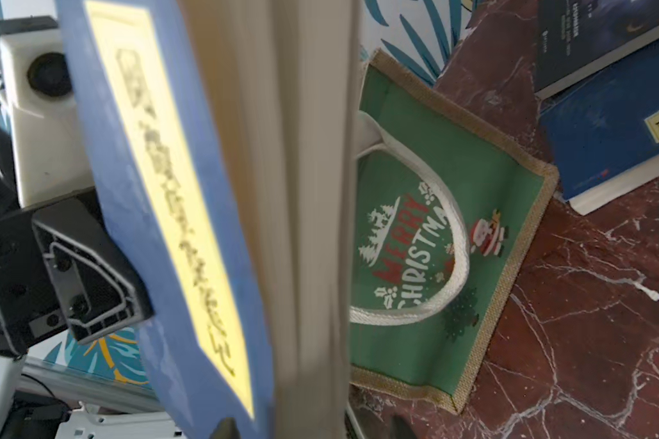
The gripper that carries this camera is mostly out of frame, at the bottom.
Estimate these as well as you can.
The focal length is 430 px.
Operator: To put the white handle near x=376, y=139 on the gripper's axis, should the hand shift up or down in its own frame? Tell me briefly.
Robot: You'd move down.
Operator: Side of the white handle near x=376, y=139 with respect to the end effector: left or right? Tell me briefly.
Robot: Pretty sure it's right.
